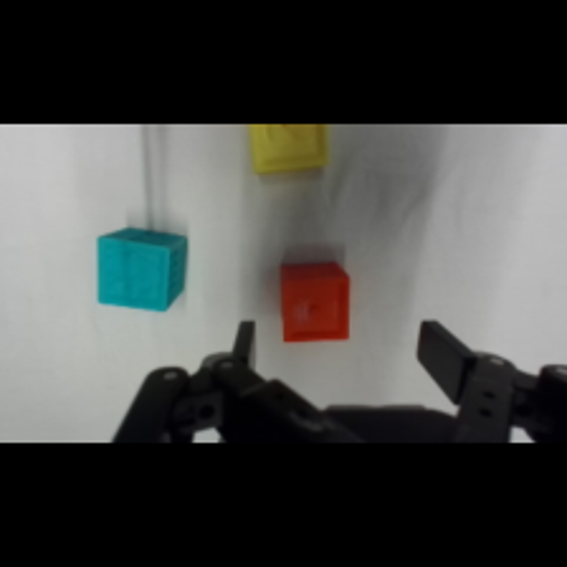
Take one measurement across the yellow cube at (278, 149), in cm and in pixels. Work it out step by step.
Real size ≈ 5.4 cm
Edge pixels: (251, 149), (327, 149)
Apparent size = 327 − 251 = 76 px
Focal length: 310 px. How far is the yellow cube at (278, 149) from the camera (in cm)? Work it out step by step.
Distance from the camera = focal length × real size ÷ apparent size = 310 × 5.4 ÷ 76 = 22.0 cm
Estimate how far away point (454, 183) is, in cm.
27.3
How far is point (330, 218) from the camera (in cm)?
28.1
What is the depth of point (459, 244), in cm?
28.9
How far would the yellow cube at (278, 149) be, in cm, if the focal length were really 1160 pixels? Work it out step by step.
Distance from the camera = focal length × real size ÷ apparent size = 1160 × 5.4 ÷ 76 = 82.4 cm
